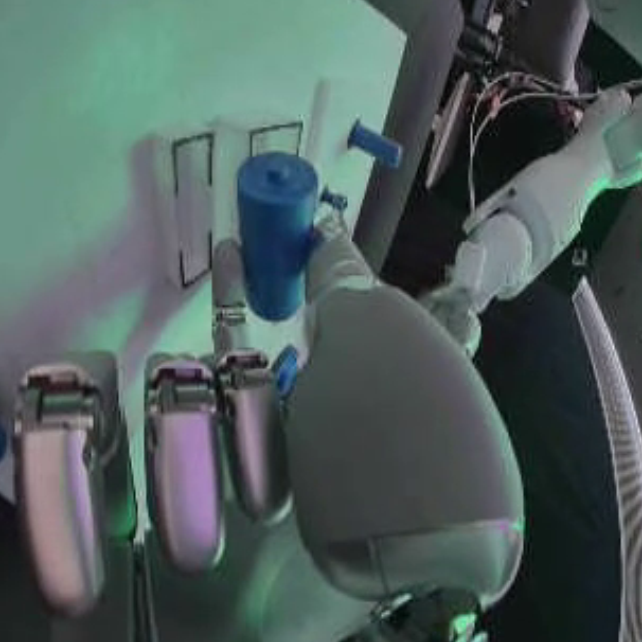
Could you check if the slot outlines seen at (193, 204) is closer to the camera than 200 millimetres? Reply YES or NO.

YES.

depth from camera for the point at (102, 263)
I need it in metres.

0.089 metres.

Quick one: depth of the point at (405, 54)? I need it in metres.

0.268 metres.

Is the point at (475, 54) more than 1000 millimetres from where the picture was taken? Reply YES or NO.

NO.

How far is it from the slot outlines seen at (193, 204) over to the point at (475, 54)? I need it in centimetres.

82.3 centimetres.

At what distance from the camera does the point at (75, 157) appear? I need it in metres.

0.063 metres.

